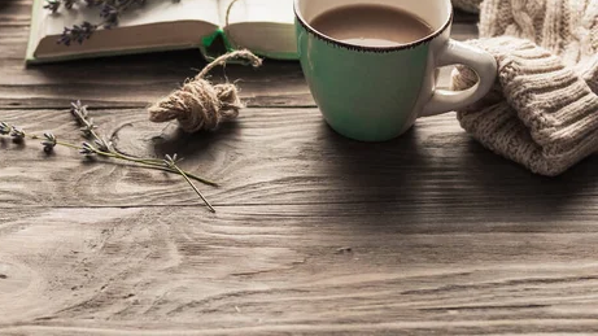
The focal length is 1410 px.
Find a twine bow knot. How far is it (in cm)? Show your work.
Pixel: (204, 99)
Edges: (157, 122), (262, 61)
Span in the image = sqrt((262 - 157)^2 + (122 - 61)^2) = 121 px
Real span: about 7.2 cm
Depth = focal length * real span / span in the image = 1410 * 7.2 / 121 = 83.9 cm
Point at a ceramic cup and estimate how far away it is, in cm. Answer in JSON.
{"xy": [380, 70], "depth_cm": 77.4}
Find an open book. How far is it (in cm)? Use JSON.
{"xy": [192, 11], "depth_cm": 88.7}
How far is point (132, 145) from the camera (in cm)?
83.5
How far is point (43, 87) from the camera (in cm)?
87.8
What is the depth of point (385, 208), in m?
0.792
